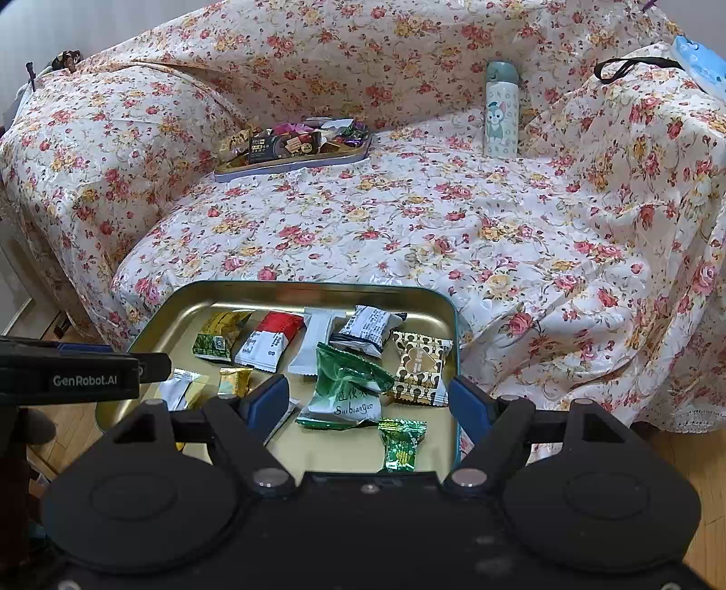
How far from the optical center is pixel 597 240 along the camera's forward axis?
0.341m

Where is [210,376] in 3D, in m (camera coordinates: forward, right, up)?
(0.289, -0.153, -0.075)

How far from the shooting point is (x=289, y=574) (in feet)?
0.112

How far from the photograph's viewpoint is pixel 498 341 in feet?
0.972

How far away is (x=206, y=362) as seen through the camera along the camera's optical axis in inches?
11.83

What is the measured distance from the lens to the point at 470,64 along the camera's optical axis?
0.515m

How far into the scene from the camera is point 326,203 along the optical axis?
0.471 metres

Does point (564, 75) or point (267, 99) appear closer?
point (564, 75)

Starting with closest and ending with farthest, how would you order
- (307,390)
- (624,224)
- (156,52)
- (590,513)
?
(590,513), (307,390), (624,224), (156,52)

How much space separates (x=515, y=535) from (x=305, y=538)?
0.033m

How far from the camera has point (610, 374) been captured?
0.923 feet

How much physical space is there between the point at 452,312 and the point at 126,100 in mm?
704

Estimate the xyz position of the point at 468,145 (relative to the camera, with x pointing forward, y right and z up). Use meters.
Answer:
(0.628, 0.197, 0.312)

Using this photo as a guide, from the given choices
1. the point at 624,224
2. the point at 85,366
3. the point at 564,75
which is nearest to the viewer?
the point at 85,366

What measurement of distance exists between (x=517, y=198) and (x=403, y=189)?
16.7 centimetres

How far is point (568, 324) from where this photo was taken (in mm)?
281

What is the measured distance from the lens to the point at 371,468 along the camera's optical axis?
0.710 ft

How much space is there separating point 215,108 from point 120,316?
19.27 inches

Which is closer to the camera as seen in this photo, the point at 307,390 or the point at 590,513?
the point at 590,513

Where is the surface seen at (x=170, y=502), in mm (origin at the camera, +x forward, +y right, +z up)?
(42, -34, -35)

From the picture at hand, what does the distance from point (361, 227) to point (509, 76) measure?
412 millimetres

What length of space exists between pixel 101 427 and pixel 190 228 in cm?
34.7

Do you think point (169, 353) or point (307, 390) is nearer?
point (307, 390)
